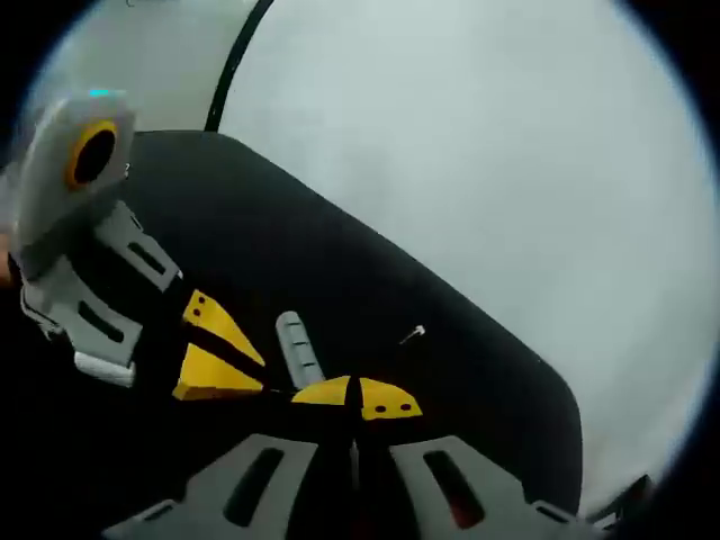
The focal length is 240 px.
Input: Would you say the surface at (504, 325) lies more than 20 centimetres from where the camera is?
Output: Yes.
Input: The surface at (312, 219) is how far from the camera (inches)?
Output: About 13.0 inches.
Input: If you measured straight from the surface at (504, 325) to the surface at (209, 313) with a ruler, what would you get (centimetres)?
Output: About 35.4 centimetres.
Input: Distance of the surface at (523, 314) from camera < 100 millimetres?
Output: No.
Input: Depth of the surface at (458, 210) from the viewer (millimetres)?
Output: About 305 millimetres.
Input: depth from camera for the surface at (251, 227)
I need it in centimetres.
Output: About 25.1 centimetres.
